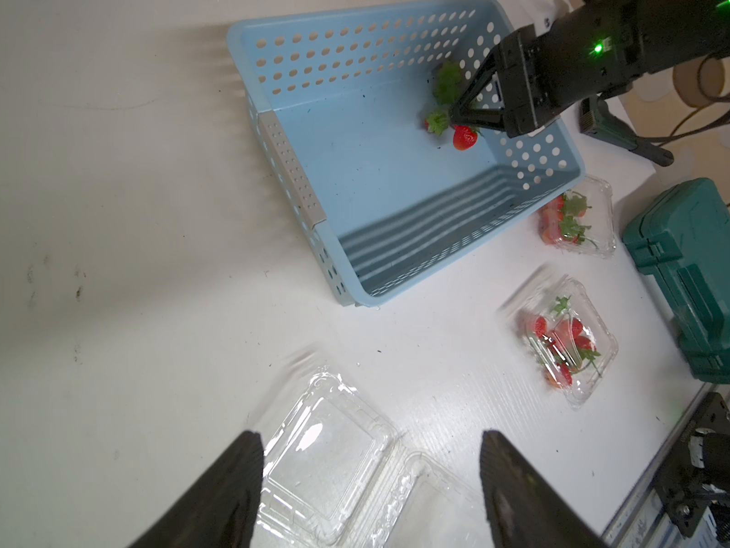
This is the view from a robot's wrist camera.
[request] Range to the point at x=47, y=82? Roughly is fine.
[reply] That's 24 cm.
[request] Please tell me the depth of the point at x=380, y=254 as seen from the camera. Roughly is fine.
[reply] Approximately 31 cm.
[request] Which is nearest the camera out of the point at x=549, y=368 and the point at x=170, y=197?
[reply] The closer one is the point at x=170, y=197.
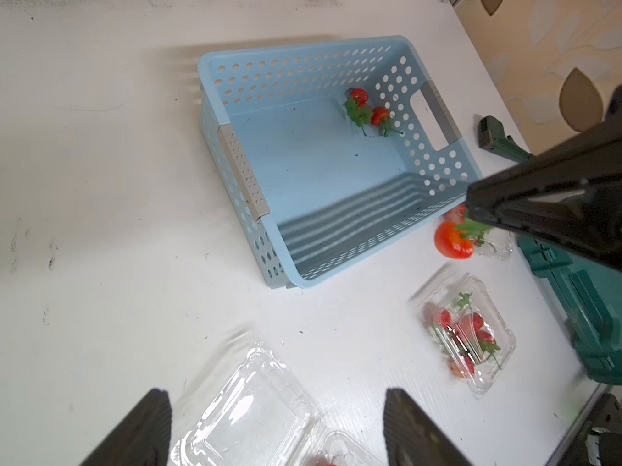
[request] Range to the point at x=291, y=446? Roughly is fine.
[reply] That's 28 cm.
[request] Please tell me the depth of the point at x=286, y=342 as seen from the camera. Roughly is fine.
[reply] Approximately 31 cm.
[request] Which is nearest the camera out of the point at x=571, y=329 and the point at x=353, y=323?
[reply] The closer one is the point at x=353, y=323.
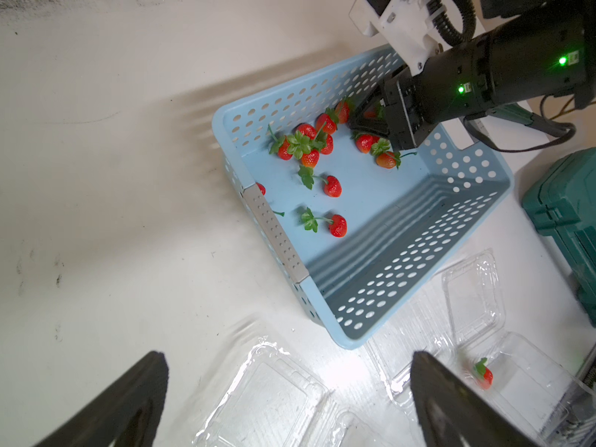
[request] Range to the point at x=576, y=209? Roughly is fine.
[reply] That's 39 cm.
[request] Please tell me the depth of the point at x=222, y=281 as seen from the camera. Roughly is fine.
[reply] Approximately 25 cm.
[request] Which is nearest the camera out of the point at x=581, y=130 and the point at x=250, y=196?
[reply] The closer one is the point at x=250, y=196.
